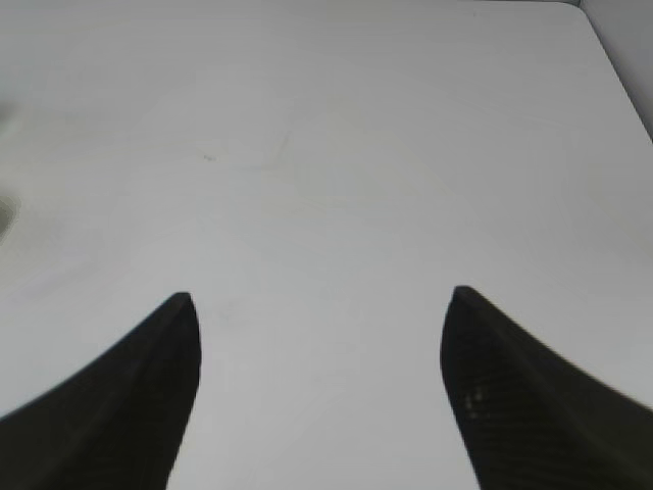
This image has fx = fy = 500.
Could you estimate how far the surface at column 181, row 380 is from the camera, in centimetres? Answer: Maybe 10.4 cm.
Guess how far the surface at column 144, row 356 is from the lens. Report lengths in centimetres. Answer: Roughly 8.7 cm from the viewpoint.
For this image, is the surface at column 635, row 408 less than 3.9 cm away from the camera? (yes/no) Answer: no
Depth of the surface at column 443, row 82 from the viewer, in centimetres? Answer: Roughly 50.3 cm from the viewpoint.
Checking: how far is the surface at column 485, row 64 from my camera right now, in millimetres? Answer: I'd estimate 518 mm.
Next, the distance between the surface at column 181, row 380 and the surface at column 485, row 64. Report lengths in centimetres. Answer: It comes to 49.7 cm.
